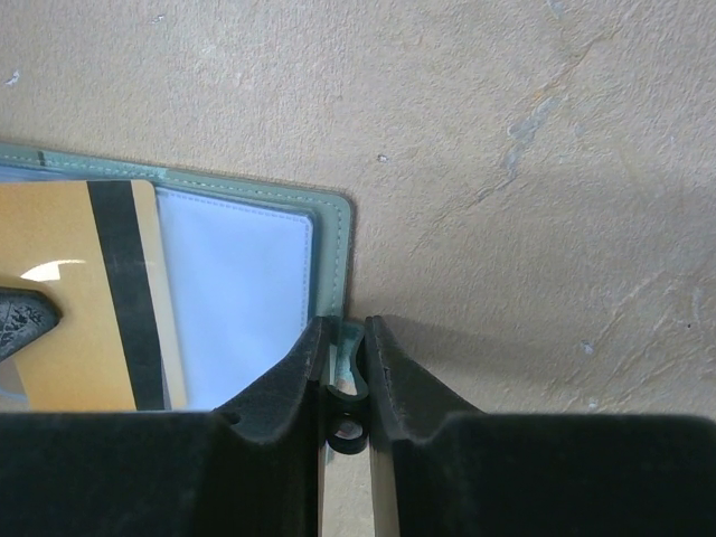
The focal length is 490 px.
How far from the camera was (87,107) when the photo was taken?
145 mm

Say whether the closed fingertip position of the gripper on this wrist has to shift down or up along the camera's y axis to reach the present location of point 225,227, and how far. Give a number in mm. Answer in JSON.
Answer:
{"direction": "up", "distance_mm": 30}

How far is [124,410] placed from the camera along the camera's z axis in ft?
0.582

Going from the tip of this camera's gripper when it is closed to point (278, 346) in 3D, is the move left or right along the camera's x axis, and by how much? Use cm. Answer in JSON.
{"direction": "left", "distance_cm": 2.3}

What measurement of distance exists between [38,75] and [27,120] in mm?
16

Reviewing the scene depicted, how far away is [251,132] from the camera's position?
137 mm

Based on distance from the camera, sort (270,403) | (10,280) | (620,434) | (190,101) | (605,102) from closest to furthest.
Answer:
(620,434) < (270,403) < (605,102) < (190,101) < (10,280)

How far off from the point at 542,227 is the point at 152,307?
0.406ft

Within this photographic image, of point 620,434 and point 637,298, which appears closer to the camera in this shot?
point 620,434

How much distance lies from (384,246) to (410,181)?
0.067 ft

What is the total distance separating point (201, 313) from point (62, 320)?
0.051 m

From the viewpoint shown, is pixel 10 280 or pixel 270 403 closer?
pixel 270 403

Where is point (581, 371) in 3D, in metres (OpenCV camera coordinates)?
(0.066, 0.030, 0.142)

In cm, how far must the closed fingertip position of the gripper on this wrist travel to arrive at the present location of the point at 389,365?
4.9

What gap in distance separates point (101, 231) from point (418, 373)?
11.4 cm

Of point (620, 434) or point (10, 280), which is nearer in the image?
point (620, 434)

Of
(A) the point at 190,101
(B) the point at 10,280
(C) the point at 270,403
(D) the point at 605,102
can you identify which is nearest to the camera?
(C) the point at 270,403

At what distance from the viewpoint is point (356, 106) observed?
0.128 m

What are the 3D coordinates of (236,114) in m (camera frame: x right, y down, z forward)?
(-0.034, -0.043, 0.136)

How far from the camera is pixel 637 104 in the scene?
0.372 feet

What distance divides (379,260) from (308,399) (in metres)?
0.065

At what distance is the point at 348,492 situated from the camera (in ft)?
0.603

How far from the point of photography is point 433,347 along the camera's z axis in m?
0.150

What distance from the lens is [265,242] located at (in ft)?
0.479

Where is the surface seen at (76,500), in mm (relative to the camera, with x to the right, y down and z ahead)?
(-18, 15, 30)

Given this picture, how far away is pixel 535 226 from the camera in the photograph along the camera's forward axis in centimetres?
12.9

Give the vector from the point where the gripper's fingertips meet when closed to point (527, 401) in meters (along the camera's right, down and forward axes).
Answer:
(0.056, 0.023, 0.001)
